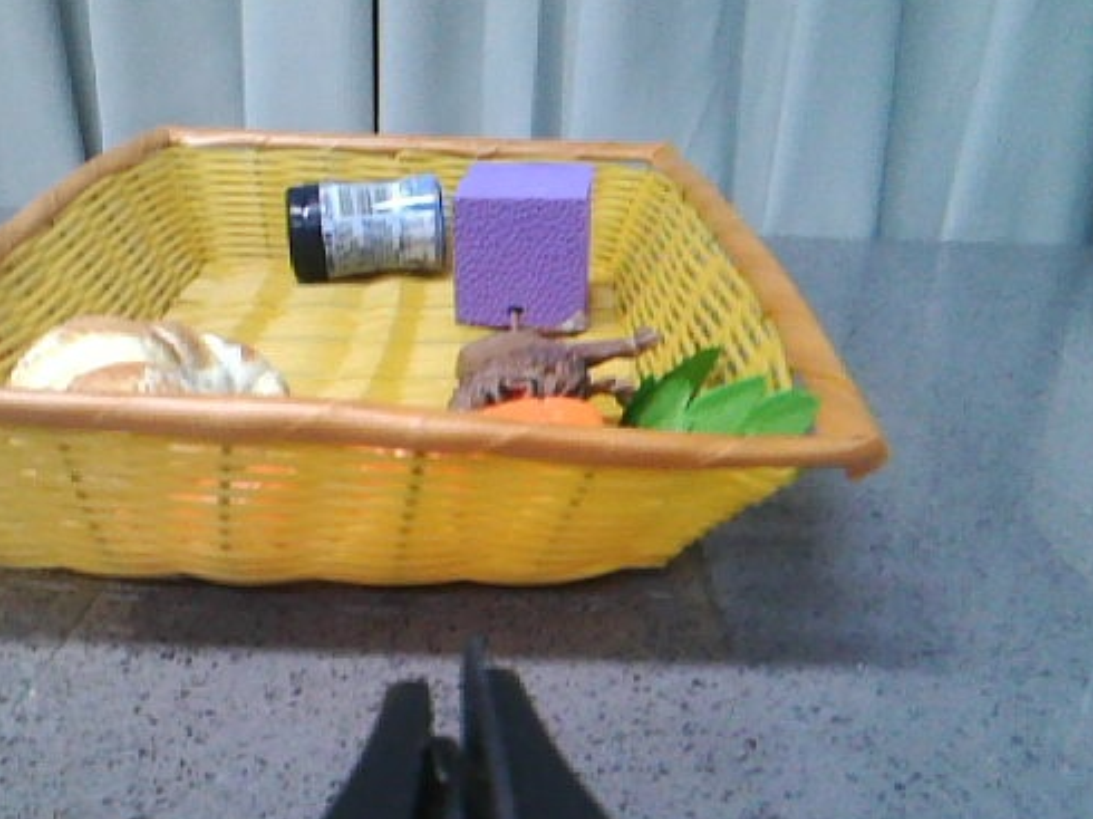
the purple block near (523, 213) width (real) (mm): 59
nearer the camera, the yellow basket near (349, 480) or the purple block near (523, 213): yellow basket
the purple block near (523, 213) → the yellow basket near (349, 480) length (mm): 256
